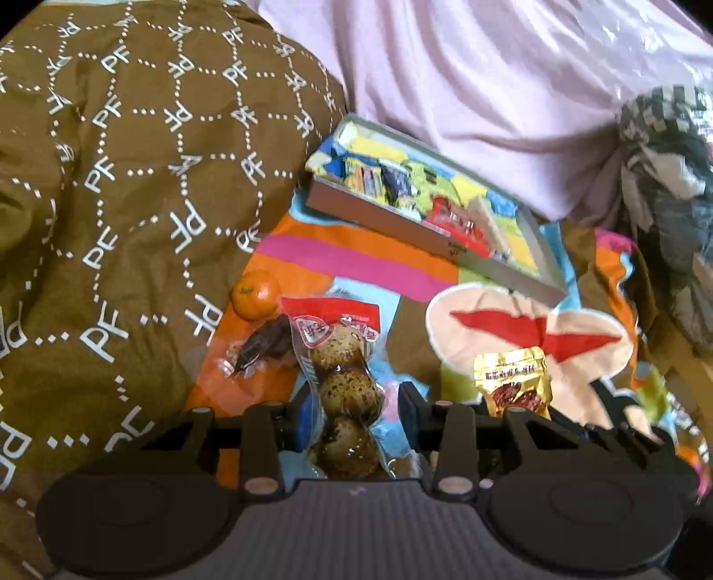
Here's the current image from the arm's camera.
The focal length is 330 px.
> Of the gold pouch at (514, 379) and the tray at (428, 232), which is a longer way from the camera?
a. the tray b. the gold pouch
a. the tray
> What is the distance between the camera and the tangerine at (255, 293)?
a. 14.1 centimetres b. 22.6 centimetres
b. 22.6 centimetres
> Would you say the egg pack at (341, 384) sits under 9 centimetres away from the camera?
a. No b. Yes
a. No
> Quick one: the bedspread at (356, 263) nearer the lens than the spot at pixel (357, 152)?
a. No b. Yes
b. Yes
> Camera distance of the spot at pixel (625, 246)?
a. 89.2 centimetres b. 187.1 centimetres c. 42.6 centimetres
c. 42.6 centimetres
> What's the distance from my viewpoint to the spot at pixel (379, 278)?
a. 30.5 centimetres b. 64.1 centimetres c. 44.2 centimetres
a. 30.5 centimetres
